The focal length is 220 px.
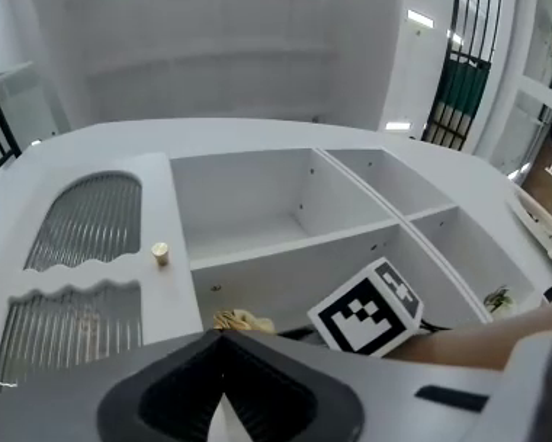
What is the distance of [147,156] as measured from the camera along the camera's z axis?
41.6 centimetres

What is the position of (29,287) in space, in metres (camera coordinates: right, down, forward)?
(-0.284, 0.085, 0.151)

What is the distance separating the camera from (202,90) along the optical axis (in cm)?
302.9

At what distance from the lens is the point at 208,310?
337 mm

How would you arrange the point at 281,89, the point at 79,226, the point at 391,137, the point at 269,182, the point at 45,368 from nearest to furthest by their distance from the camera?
the point at 45,368 < the point at 79,226 < the point at 269,182 < the point at 391,137 < the point at 281,89

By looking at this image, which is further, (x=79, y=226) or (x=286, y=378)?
(x=79, y=226)

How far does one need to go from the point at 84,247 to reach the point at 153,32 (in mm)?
3528

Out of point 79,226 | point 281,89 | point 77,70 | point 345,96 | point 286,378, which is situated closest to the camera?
point 286,378

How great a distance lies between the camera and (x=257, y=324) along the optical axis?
0.263m

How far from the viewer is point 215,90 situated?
10.215 feet

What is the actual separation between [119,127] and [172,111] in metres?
1.935

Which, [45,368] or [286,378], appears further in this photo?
[45,368]

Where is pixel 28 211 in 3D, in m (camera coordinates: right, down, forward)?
(-0.424, -0.015, 0.228)

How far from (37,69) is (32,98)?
41.2cm

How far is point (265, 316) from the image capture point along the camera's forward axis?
0.454m

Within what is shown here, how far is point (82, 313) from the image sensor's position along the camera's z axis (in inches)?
6.48

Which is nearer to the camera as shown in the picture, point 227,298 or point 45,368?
point 45,368

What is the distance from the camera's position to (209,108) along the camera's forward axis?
325.5 cm

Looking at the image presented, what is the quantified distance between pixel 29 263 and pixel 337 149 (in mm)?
740

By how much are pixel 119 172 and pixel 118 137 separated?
1286 millimetres

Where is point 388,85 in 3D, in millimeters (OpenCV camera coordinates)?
(2343, -2610, 3910)

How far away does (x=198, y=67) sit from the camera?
9.082 ft

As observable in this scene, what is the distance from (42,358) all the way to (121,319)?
9.7 centimetres
